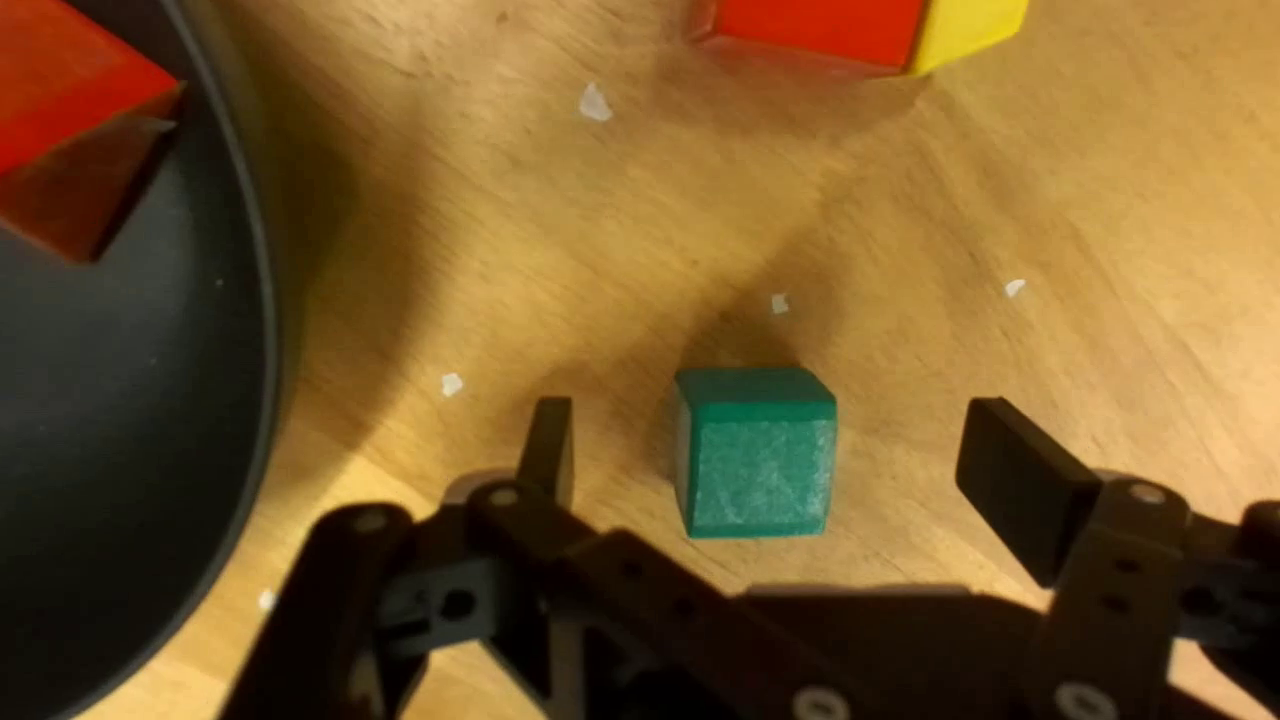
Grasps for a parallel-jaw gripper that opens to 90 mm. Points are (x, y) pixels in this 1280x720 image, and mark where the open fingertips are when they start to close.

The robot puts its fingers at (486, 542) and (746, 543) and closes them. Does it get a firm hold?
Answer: No

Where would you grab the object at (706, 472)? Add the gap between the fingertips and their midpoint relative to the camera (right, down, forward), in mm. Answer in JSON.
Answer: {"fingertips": [[629, 440], [851, 434]], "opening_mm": 56, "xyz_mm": [24, 18, 180]}

